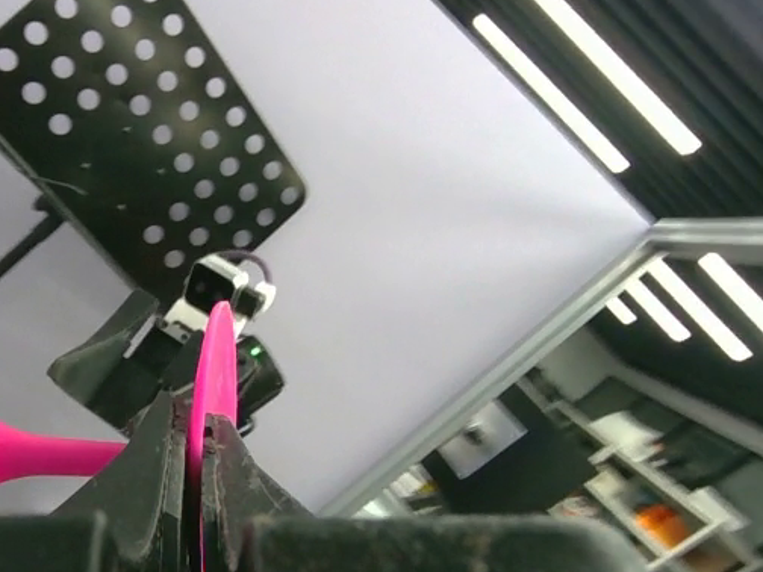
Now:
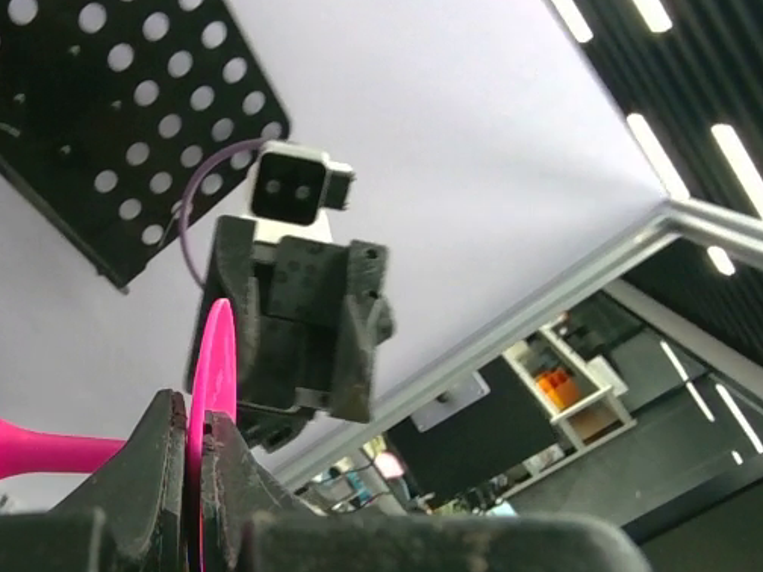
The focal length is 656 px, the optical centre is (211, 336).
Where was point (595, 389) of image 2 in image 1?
[704, 524]
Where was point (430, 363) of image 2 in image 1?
[453, 395]
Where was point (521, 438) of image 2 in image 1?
[559, 475]
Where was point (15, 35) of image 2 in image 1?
[83, 118]
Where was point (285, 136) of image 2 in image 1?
[301, 199]
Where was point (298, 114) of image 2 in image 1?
[312, 181]
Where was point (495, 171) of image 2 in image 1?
[486, 215]
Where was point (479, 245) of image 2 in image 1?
[482, 281]
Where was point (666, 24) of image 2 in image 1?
[697, 147]
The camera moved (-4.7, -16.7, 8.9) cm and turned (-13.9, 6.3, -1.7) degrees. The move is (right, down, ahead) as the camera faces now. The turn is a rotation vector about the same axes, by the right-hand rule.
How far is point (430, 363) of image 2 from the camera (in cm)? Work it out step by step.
Same point in image 1: (453, 395)
Lens distortion: small
With the camera's turn undone = (453, 395) rotated by (13.9, -6.3, 1.7) degrees = (375, 241)
Disparity in y = 241 - 363 = -122 px
Pixels from centre = 241 - 336 = -95 px
Depth = (focal length · move down - pixels from centre · move ahead) / disparity = (656 · (-16.7) - (-95) · 8.9) / (-122) = (-10955.2 - (-845.5)) / (-122) = -10109.7 / (-122) = 82.9 cm
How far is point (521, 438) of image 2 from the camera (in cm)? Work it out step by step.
Same point in image 1: (559, 475)
Lens distortion: small
With the camera's turn undone = (559, 475) rotated by (13.9, -6.3, 1.7) degrees = (463, 319)
Disparity in y = 319 - 438 = -119 px
Pixels from centre = 319 - 336 = -17 px
Depth = (focal length · move down - pixels from centre · move ahead) / disparity = (656 · (-16.7) - (-17) · 8.9) / (-119) = (-10955.2 - (-151.3)) / (-119) = -10803.9 / (-119) = 90.8 cm
